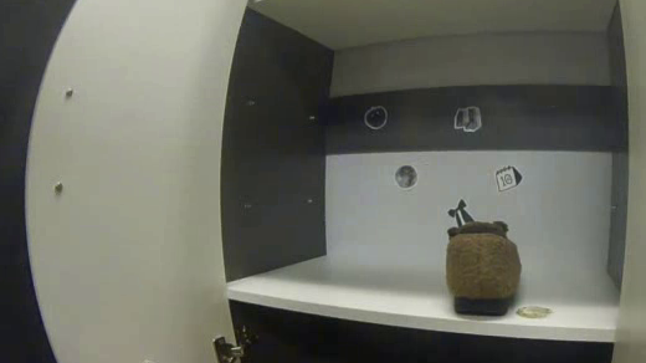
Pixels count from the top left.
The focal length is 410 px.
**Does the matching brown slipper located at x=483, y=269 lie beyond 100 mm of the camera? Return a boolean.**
true

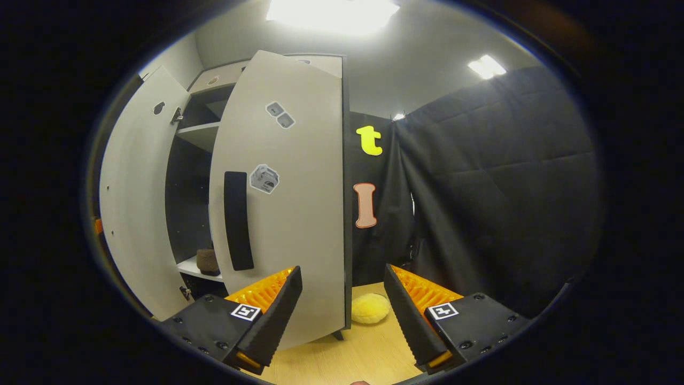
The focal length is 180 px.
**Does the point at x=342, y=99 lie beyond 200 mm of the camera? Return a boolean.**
true

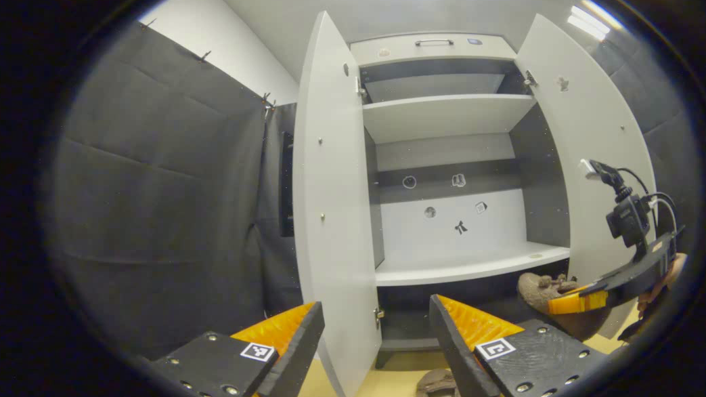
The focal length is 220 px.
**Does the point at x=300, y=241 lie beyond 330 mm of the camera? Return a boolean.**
false

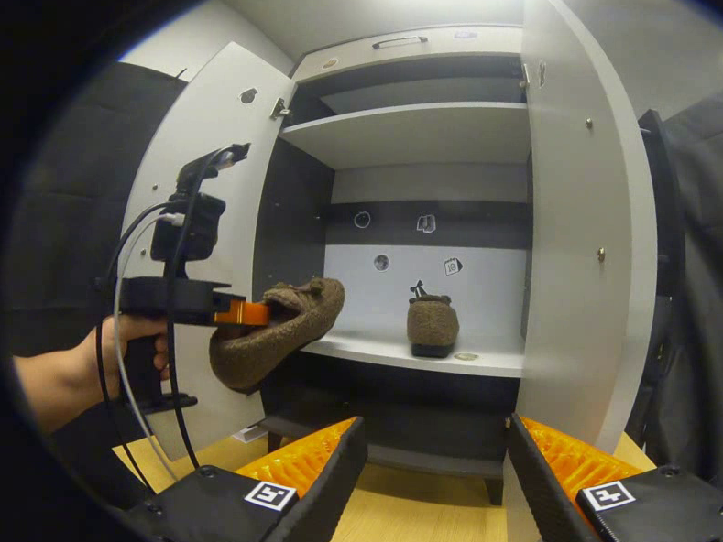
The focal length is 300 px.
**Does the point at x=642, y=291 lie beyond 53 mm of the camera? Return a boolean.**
true

